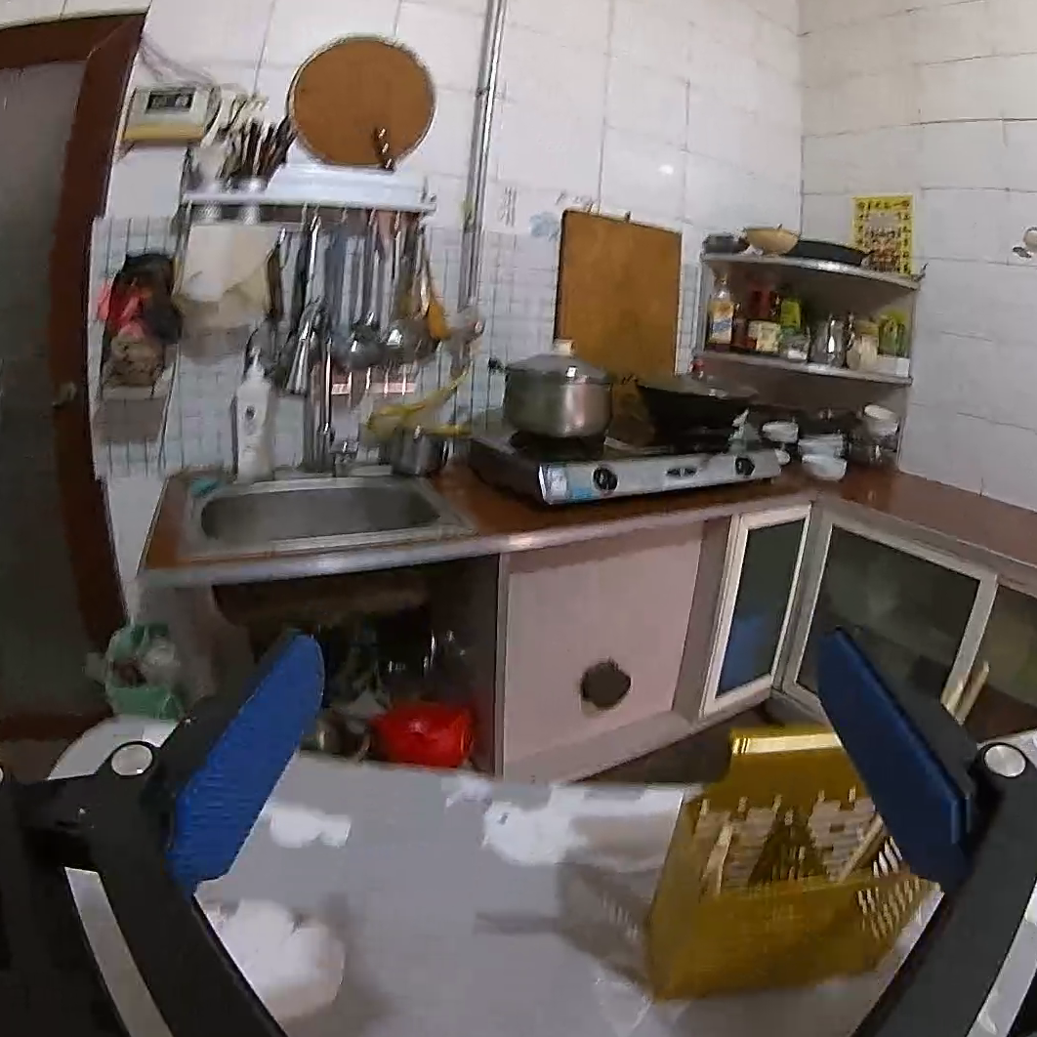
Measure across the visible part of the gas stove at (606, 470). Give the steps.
True size ≈ 76.1 cm
Endpoints: (472, 468), (778, 473)
Apparent size = √((778 − 472)² + (473 − 468)²) = 306 px
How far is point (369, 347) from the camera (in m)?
1.301
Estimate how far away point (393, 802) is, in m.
0.409
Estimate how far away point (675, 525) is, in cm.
134.2
